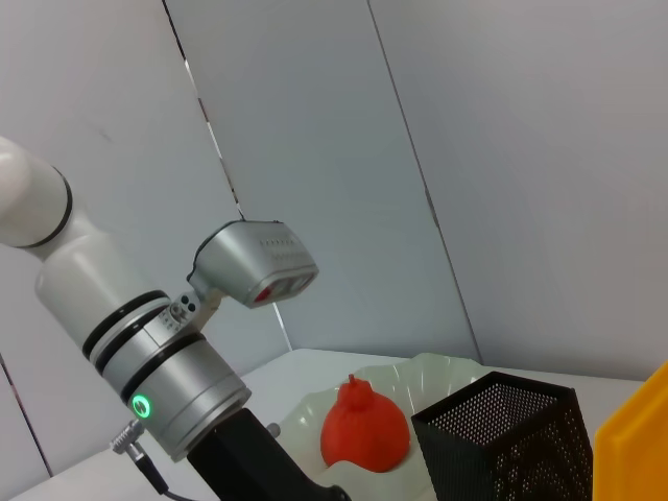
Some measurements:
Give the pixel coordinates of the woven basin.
I can't spot any woven basin.
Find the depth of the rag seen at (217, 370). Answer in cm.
I'd need a view that shows the rag, and this one doesn't.
